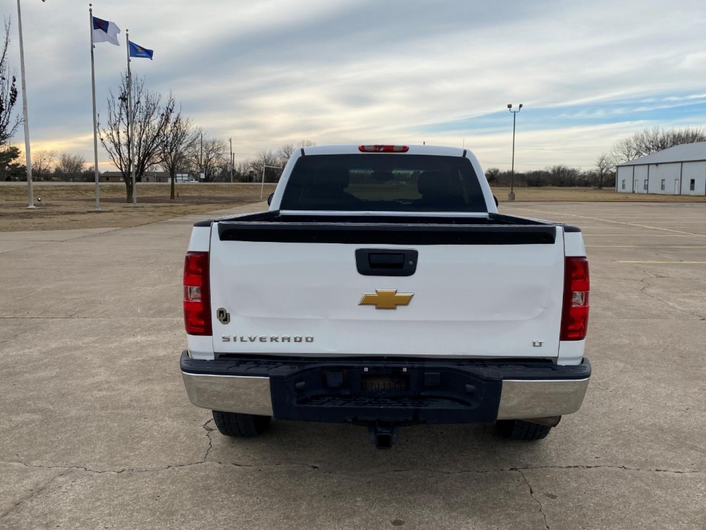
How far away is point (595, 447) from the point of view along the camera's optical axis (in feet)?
12.1

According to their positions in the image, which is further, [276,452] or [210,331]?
[276,452]

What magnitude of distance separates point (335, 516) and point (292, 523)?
213mm

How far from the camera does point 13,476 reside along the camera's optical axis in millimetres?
3355

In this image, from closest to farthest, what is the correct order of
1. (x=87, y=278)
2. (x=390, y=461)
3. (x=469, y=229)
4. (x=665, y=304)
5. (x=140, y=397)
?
(x=469, y=229), (x=390, y=461), (x=140, y=397), (x=665, y=304), (x=87, y=278)

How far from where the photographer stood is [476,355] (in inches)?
114

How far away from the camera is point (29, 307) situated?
766 centimetres

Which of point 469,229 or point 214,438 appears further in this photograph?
point 214,438

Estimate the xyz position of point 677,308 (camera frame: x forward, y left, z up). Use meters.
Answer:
(7.60, -4.15, -0.56)

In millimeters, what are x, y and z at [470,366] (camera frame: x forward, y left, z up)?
(2864, -562, -486)

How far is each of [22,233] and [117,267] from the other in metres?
9.10

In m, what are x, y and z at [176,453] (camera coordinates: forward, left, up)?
(3.63, 1.06, -1.13)

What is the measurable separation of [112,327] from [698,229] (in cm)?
1975

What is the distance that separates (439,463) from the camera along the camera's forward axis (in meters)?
3.50

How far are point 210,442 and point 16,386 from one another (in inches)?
80.1

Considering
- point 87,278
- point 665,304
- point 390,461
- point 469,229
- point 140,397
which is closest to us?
point 469,229

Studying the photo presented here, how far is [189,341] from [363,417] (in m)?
0.94

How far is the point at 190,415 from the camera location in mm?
4224

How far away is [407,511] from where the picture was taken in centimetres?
297

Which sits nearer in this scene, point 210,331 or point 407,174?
point 210,331

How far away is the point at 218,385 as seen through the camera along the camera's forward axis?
2898mm

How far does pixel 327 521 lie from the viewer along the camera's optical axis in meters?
2.88

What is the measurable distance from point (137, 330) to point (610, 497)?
508cm
